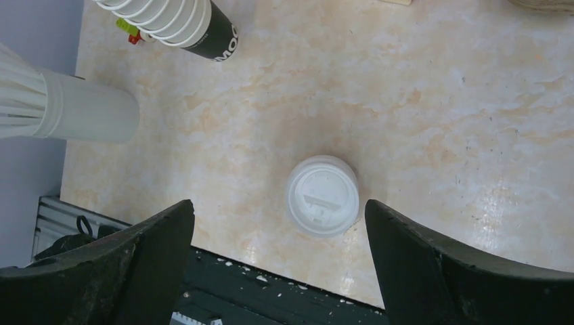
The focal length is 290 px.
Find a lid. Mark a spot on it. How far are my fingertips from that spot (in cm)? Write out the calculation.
Where the fingertips would meet: pixel (279, 205), depth ≈ 14.9 cm
Lid: pixel (323, 191), depth ≈ 36.6 cm
Forward = object depth − fingertip depth = 36.6 − 14.9 = 21.7 cm
Right of the fingertips ≈ 5.0 cm
Down from the fingertips ≈ 1.3 cm
Distance = √(forward² + right² + down²) = √(21.7² + 5.0² + 1.3²) = 22.3 cm
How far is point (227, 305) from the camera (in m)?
0.461
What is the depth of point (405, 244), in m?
0.100
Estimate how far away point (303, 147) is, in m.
0.426
